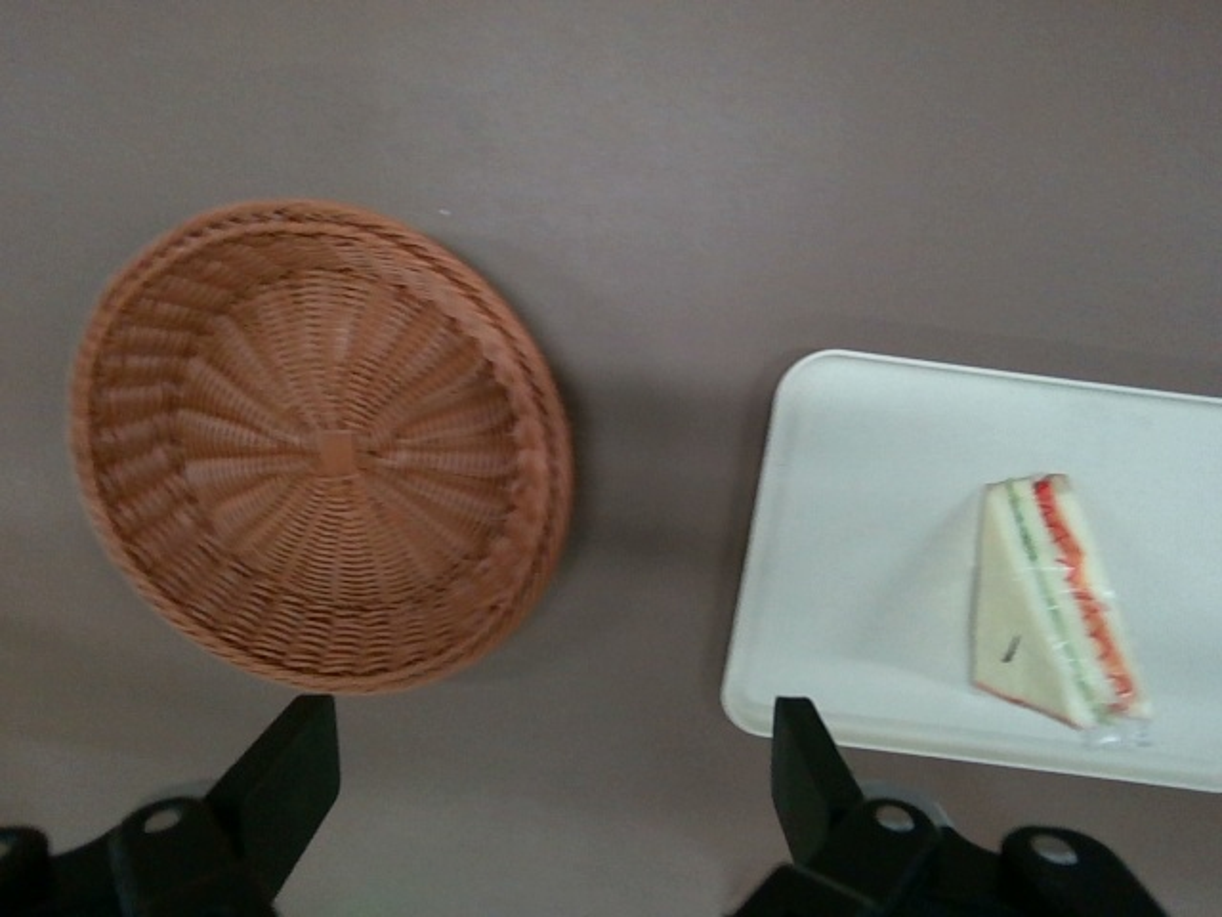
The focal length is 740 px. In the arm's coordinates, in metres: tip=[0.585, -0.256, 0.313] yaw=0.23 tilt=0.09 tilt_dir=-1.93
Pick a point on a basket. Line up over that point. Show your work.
Basket: pixel (319, 430)
Where the gripper would land: (618, 433)
Offset right in the image ≈ -0.186 m
Offset up in the image ≈ 0.004 m
Image right, in the arm's axes = (cos(yaw), sin(yaw)) = (cos(0.23), sin(0.23)) = (0.974, 0.228)
Image up, in the arm's axes = (-sin(yaw), cos(yaw)) = (-0.228, 0.974)
Move = offset right × image right + offset up × image up = -0.186 × (0.974, 0.228) + 0.004 × (-0.228, 0.974) = (-0.182, -0.039) m
Goal = tip + move = (0.585, -0.256) + (-0.182, -0.039) = (0.403, -0.295) m
Length of the move = √((-0.182)² + (-0.039)²) = 0.186 m
Lined up before moving (within 0.02 m)? 0.186 ≥ 0.02, so no
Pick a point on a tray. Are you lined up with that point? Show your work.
Tray: pixel (884, 444)
Where the gripper would land: (618, 433)
Offset right in the image ≈ 0.165 m
Offset up in the image ≈ -0.006 m
Image right, in the arm's axes = (cos(yaw), sin(yaw)) = (cos(0.23), sin(0.23)) = (0.974, 0.228)
Image up, in the arm's axes = (-sin(yaw), cos(yaw)) = (-0.228, 0.974)
Move = offset right × image right + offset up × image up = 0.165 × (0.974, 0.228) + (-0.006) × (-0.228, 0.974) = (0.162, 0.032) m
Goal = tip + move = (0.585, -0.256) + (0.162, 0.032) = (0.747, -0.224) m
Length of the move = √(0.162² + 0.032²) = 0.165 m
Lined up (within 0.02 m)? 0.165 ≥ 0.02, so no
